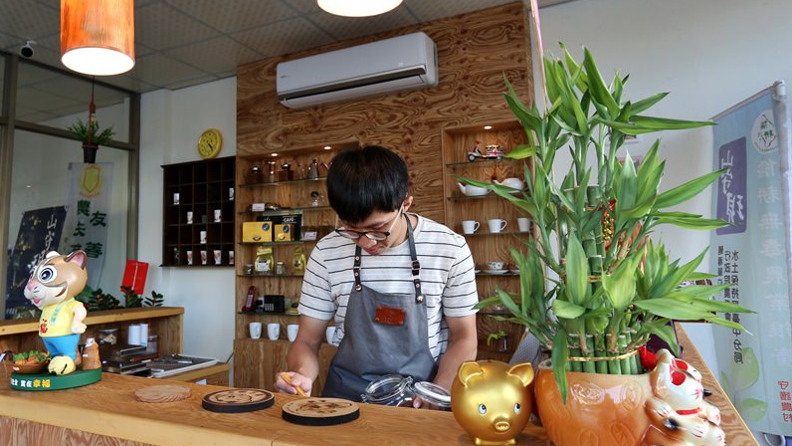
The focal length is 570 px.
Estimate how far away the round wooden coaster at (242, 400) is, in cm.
124.2
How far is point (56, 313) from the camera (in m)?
1.501
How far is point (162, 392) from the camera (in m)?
1.356
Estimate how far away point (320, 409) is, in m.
1.123
